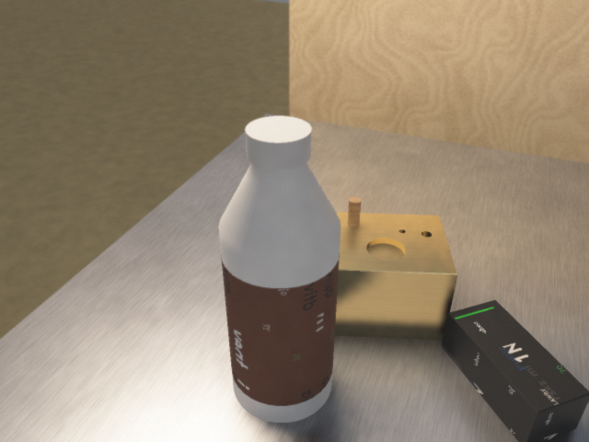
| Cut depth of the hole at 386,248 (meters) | 0.005 m |
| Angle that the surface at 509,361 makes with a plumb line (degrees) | 90° |
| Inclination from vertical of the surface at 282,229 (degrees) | 28° |
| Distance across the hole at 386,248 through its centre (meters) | 0.025 m |
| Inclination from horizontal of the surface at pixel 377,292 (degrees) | 90° |
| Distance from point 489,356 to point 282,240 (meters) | 0.152 m |
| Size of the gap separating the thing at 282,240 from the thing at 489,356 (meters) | 0.078 m |
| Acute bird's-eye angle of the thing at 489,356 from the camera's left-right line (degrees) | 70° |
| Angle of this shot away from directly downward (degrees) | 57° |
